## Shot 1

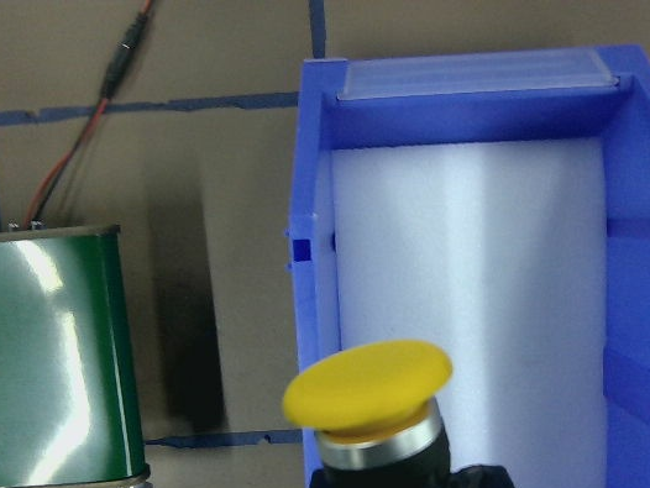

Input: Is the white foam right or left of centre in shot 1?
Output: Right.
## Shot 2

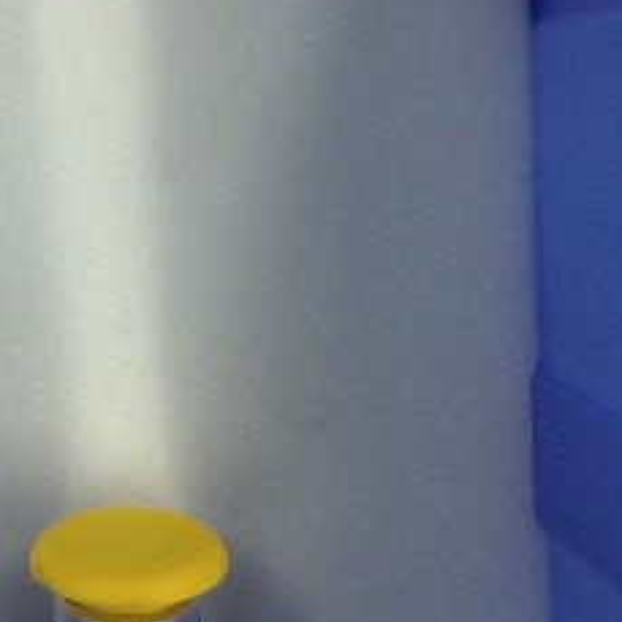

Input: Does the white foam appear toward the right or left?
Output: Left.
